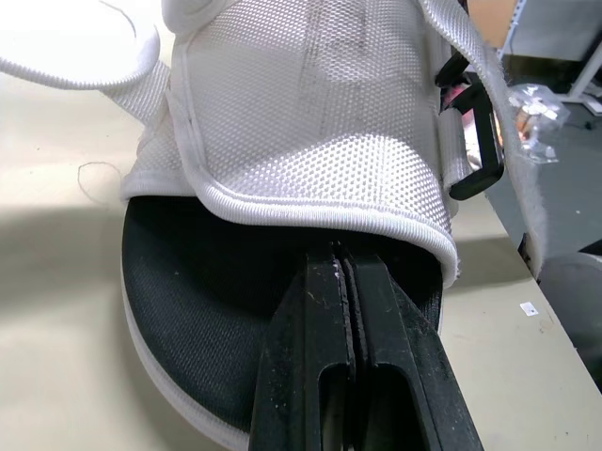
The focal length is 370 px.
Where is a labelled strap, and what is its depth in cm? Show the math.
Position in the image: (452, 145)
Opposite edges: (450, 108), (457, 181)
Span in pixels = sqrt((457 - 450)^2 + (181 - 108)^2) = 73 px
Physical span: about 2.0 cm
Distance = focal length * physical span / span in pixels = 370 * 2.0 / 73 = 10.1 cm
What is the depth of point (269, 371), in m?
0.056
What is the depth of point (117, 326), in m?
0.108
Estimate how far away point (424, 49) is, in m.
0.104
